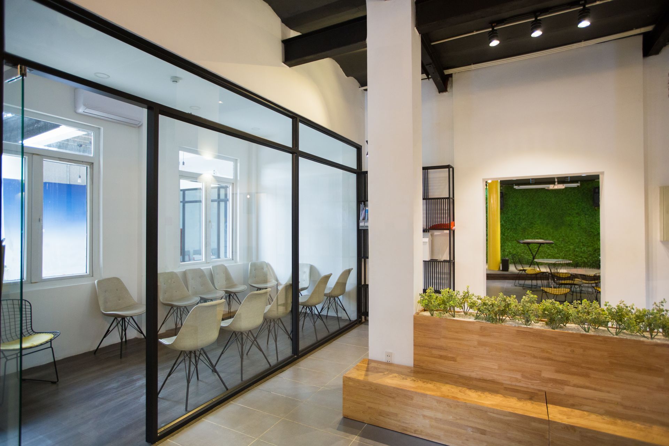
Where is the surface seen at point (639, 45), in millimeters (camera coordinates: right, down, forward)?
(3917, -2284, 4566)

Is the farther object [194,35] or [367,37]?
[367,37]

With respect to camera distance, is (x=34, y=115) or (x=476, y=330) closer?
(x=476, y=330)

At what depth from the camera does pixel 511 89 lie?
528 cm

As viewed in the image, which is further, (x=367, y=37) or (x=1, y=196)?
(x=367, y=37)

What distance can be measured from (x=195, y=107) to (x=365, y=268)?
3.95 m

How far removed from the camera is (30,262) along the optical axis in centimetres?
392

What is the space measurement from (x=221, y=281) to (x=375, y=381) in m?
1.67

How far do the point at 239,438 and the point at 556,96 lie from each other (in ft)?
18.5

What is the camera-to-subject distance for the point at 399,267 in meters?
3.29

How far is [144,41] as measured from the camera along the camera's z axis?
260 centimetres

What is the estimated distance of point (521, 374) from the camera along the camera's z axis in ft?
9.10

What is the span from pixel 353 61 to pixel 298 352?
13.9ft

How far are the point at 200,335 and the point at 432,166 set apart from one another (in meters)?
4.14

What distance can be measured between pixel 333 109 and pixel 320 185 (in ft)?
4.05

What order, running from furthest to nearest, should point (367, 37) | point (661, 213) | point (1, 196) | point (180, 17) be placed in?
point (661, 213), point (367, 37), point (180, 17), point (1, 196)

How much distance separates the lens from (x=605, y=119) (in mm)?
4734

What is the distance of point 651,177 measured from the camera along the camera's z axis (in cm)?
455

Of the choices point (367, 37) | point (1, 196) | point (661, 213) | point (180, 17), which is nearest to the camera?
point (1, 196)

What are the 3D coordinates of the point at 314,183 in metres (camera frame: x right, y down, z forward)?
(-0.28, -0.54, 4.86)

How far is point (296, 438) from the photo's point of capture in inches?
107

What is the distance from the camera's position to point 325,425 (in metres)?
2.89

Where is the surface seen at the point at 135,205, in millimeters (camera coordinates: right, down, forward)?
(-2749, -243, 4910)
